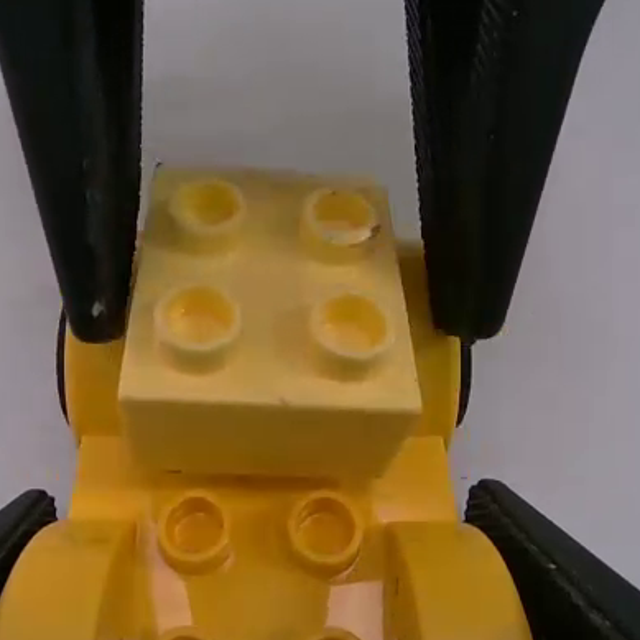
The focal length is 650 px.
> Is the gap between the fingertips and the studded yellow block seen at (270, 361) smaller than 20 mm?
No.
